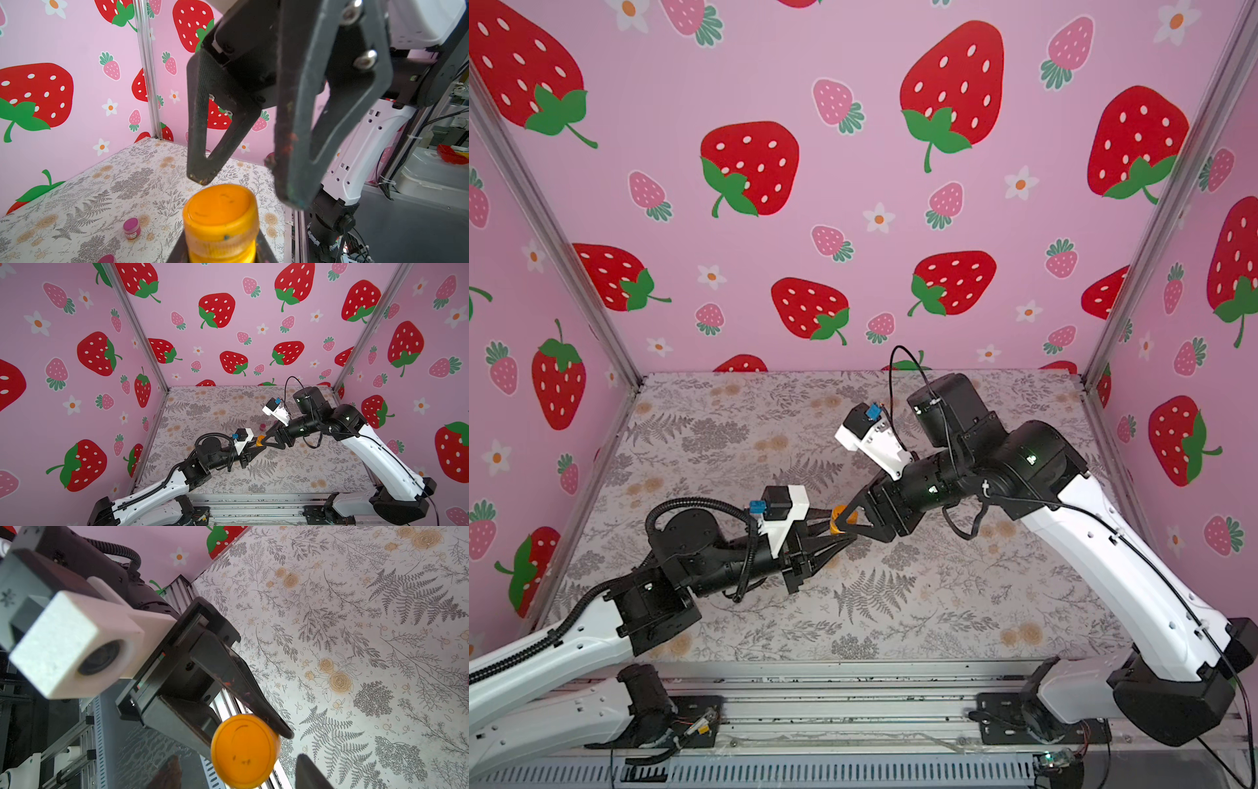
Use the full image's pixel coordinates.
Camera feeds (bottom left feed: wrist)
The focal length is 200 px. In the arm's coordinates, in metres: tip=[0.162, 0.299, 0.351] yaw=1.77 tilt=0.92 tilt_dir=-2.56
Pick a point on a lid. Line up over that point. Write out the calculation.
Lid: at (244, 751)
Spot straight below the gripper: (240, 767)
Error right in the image ≈ 0.002 m
Error up in the image ≈ 0.007 m
Image right, in the arm's axes = (cos(yaw), sin(yaw)) = (cos(1.77), sin(1.77)) = (-0.198, 0.980)
Image up, in the arm's axes = (-sin(yaw), cos(yaw)) = (-0.980, -0.198)
Move = error right × image right + error up × image up = 0.002 × (-0.198, 0.980) + 0.007 × (-0.980, -0.198) = (-0.007, 0.001) m
New position = tip + move = (0.162, 0.299) + (-0.007, 0.001) = (0.155, 0.300) m
Distance to move = √((-0.007)² + 0.001²) = 0.007 m
Already lined up (within 0.02 m)? 0.007 < 0.02, so yes
